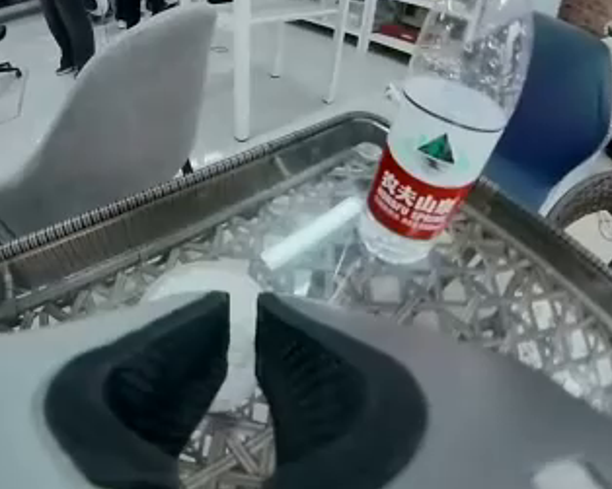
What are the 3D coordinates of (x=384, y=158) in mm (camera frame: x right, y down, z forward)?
(55, -56, 196)

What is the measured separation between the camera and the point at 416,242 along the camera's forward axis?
0.223m

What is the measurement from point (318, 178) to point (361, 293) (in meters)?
0.135

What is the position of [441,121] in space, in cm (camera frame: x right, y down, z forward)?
(7.5, -6.1, 14.7)

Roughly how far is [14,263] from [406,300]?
1.090 ft

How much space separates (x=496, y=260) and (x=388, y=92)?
1936 mm

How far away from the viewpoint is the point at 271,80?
1884 millimetres

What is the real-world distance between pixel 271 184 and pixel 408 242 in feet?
0.529

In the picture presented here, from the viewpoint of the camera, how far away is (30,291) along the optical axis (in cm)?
20.1

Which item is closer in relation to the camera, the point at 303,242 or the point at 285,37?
the point at 303,242

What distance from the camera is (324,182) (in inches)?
12.50

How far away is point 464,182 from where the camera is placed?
0.575 feet

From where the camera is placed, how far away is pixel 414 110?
15.4cm

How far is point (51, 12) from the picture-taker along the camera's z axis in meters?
1.203

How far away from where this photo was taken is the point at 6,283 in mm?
187

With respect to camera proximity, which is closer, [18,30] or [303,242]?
[303,242]

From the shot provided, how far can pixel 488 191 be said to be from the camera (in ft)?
1.053

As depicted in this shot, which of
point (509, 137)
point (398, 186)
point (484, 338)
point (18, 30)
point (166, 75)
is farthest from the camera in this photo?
point (18, 30)

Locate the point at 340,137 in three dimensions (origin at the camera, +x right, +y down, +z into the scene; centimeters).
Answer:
(4.7, -13.4, 36.2)

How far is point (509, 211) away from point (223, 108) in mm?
1681

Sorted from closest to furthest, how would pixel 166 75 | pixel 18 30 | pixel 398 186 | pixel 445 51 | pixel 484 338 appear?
pixel 445 51 → pixel 398 186 → pixel 484 338 → pixel 166 75 → pixel 18 30

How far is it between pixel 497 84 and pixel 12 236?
21.18 inches

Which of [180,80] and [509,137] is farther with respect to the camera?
[509,137]
